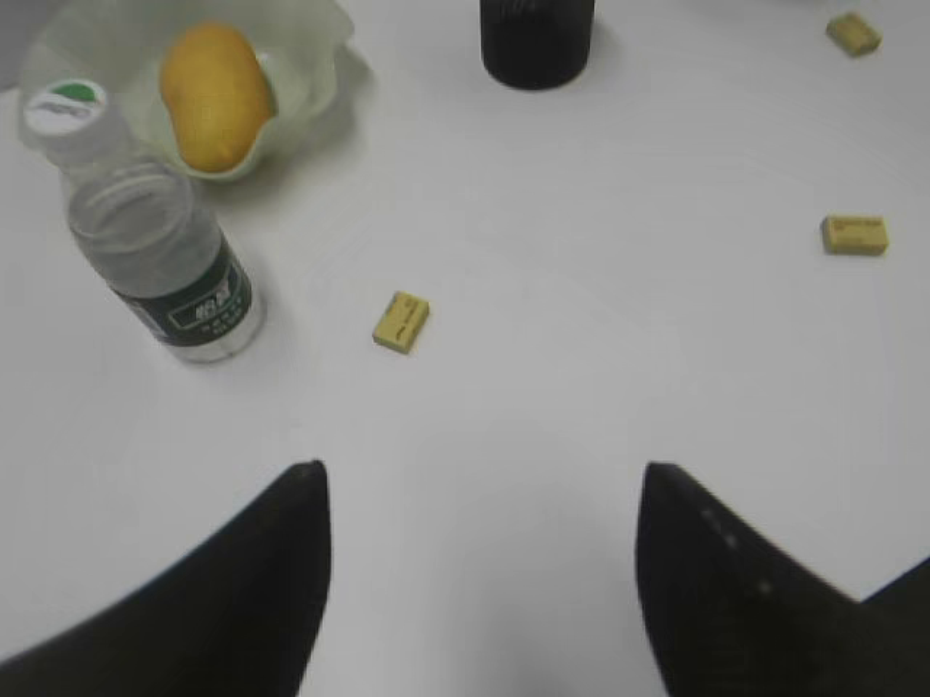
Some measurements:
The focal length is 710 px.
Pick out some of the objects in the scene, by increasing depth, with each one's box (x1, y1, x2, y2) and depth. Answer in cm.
clear plastic bottle: [25, 80, 263, 362], 31.5 cm
small yellow block: [373, 292, 429, 354], 40.4 cm
small yellow block: [822, 215, 889, 256], 41.4 cm
black cup: [481, 0, 594, 90], 47.4 cm
small yellow block: [827, 12, 882, 57], 50.0 cm
white bowl: [19, 0, 353, 180], 50.2 cm

